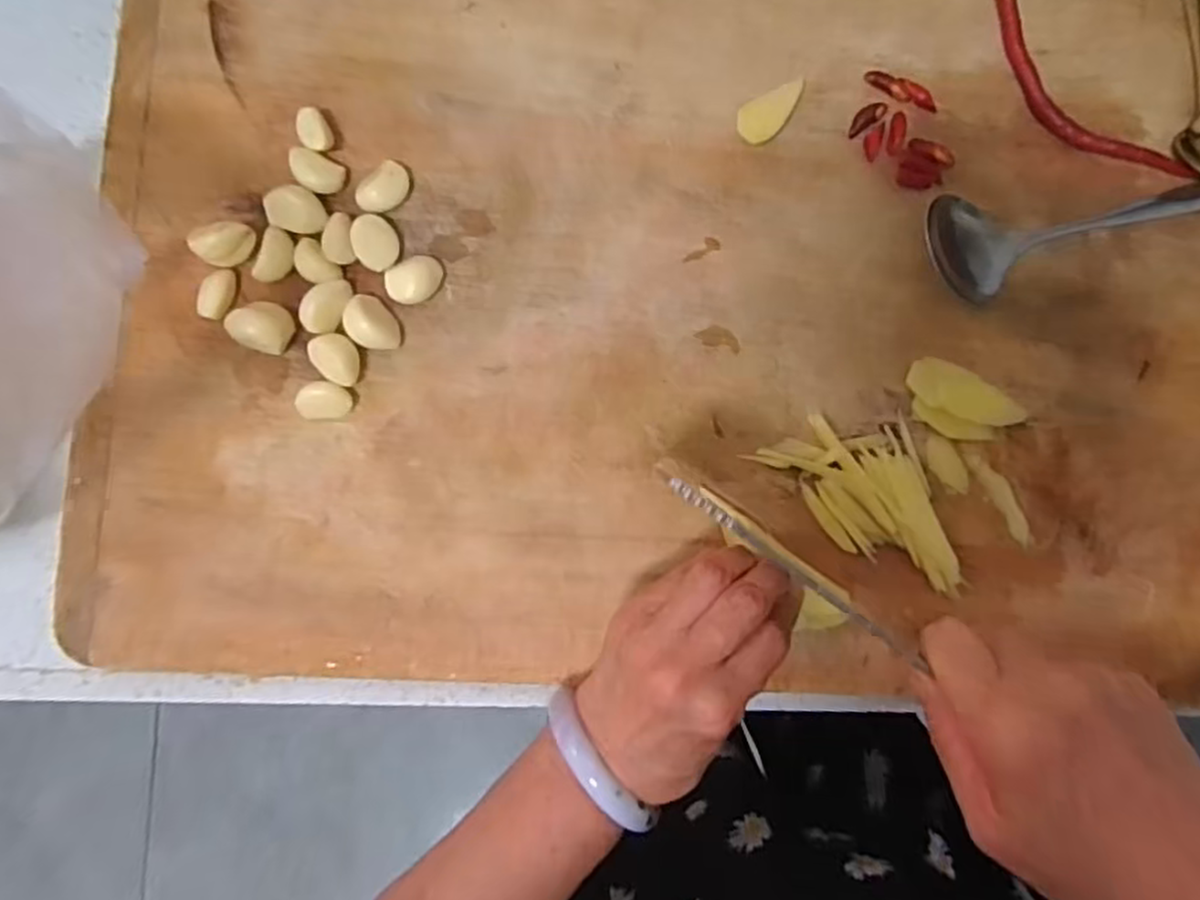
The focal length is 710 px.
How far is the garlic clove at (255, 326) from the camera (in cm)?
34.7
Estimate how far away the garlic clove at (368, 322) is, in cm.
35.1
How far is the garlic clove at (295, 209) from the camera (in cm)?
35.0
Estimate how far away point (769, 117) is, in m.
0.372
